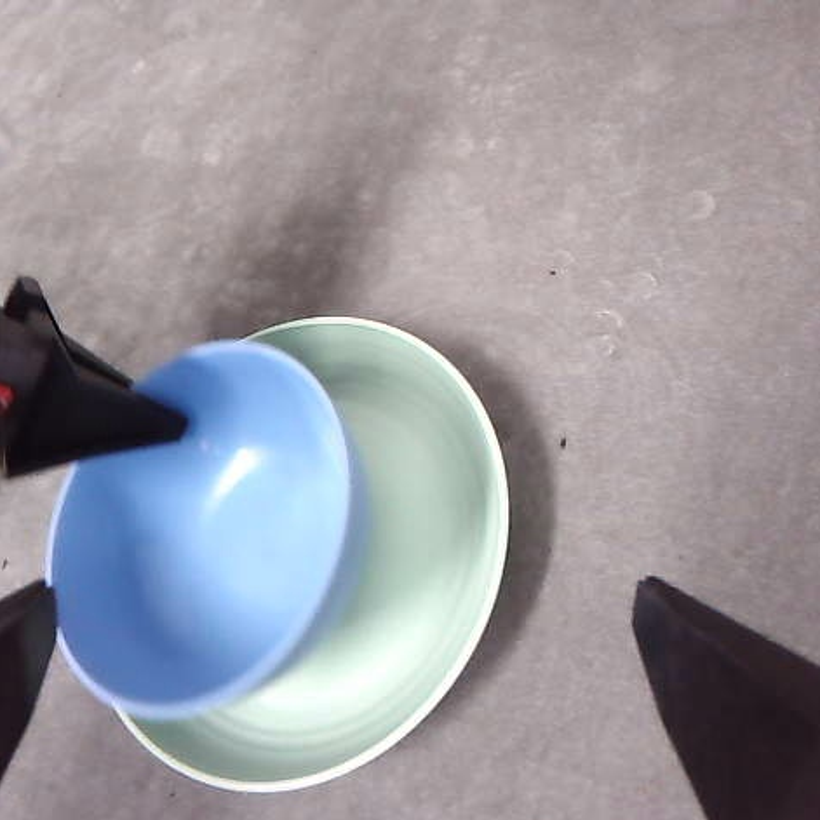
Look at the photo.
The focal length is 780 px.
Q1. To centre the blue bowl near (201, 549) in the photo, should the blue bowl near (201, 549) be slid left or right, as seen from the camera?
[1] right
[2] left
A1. [1]

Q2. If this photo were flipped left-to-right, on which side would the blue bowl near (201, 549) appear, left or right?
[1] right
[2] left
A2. [1]

